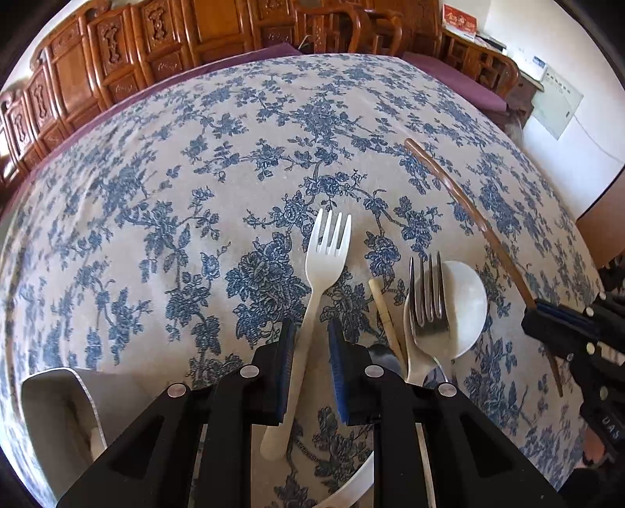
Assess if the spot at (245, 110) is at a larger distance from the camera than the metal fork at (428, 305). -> Yes.
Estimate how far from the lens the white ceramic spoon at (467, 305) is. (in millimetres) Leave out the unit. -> 123
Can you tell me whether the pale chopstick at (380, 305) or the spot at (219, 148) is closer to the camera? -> pale chopstick at (380, 305)
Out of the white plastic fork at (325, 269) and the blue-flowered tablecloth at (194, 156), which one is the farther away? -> blue-flowered tablecloth
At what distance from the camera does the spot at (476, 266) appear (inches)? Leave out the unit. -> 6.1
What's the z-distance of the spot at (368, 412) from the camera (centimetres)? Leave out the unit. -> 6.4
